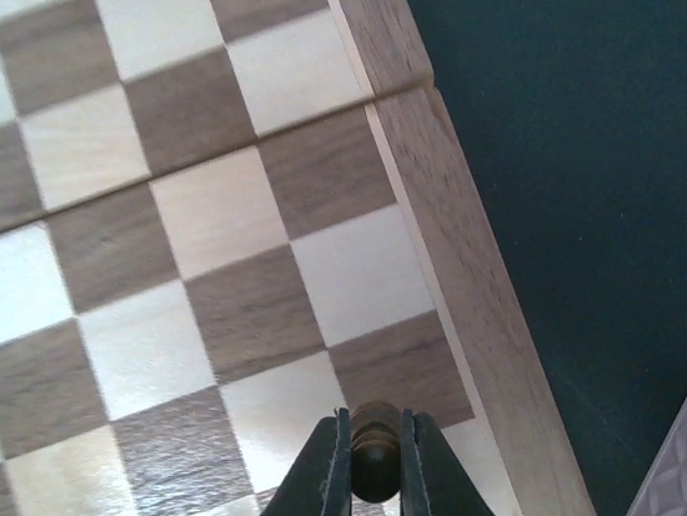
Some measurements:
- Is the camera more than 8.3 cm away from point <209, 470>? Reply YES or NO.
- YES
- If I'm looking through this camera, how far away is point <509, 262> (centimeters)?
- roughly 15.2 cm
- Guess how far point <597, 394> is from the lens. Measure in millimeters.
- roughly 148 mm
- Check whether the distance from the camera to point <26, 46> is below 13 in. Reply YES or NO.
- YES
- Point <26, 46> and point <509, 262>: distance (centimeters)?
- roughly 15.4 cm
